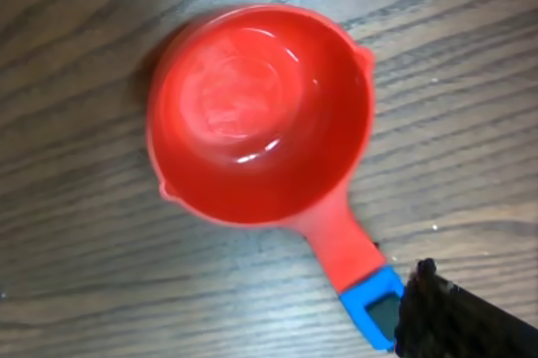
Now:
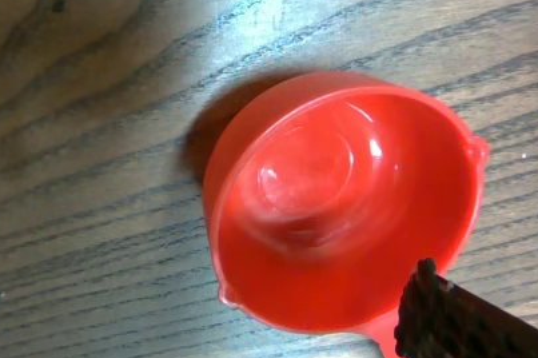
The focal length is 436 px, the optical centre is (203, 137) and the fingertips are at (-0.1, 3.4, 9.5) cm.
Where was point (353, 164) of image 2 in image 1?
[281, 88]
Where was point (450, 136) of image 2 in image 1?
[342, 48]
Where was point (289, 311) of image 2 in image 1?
[228, 210]
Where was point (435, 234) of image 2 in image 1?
[346, 139]
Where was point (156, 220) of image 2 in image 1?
[116, 148]
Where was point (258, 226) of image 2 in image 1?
[203, 147]
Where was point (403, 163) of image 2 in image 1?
[316, 79]
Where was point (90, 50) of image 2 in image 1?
[50, 0]
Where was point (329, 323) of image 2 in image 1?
[263, 218]
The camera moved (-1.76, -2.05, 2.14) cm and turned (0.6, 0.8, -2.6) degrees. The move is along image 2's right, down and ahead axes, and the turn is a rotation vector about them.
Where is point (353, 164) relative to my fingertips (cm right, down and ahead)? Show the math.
Match in image 1: (281, 88)
Lens distortion: small
With the camera's turn undone = (281, 88) rotated by (-0.6, -0.8, 2.6) degrees = (277, 96)
Shift in x = 277 - 353 = -76 px
Pixels from centre = 277 - 203 = 74 px
Depth = (focal length · move right - pixels from centre · move ahead) / shift = (436 · (-1.76) - 74 · 2.14) / (-76) = (-767.36 - 158.36) / (-76) = -925.72 / (-76) = 12.2 cm
Right of the camera = (x - centre x) · depth / focal length = (353 - 203) · 12.2 / 436 = 4.2 cm
Down from the camera = (y - centre y) · depth / focal length = (164 - 137) · 12.2 / 436 = 0.8 cm
From the fingertips = (right, down, depth) - fingertips = (4.2, 0.8, 12.2) - (-0.1, 3.4, 9.5) = (4.3, -2.6, 2.7) cm
Between the fingers? no
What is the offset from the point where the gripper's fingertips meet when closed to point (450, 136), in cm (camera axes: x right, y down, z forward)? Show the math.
Match in image 1: (342, 48)
Lens distortion: small
With the camera's turn undone = (342, 48) rotated by (-0.6, -0.8, 2.6) degrees = (339, 59)
Shift in x = 339 - 450 = -111 px
Pixels from centre = 339 - 203 = 136 px
Depth = (focal length · move right - pixels from centre · move ahead) / shift = (436 · (-1.76) - 136 · 2.14) / (-111) = (-767.36 - 291.04) / (-111) = -1058.4 / (-111) = 9.5 cm
Right of the camera = (x - centre x) · depth / focal length = (450 - 203) · 9.5 / 436 = 5.4 cm
Down from the camera = (y - centre y) · depth / focal length = (136 - 137) · 9.5 / 436 = 0.0 cm
From the fingertips = (right, down, depth) - fingertips = (5.4, 0.0, 9.5) - (-0.1, 3.4, 9.5) = (5.5, -3.4, 0.0) cm
Between the fingers? no
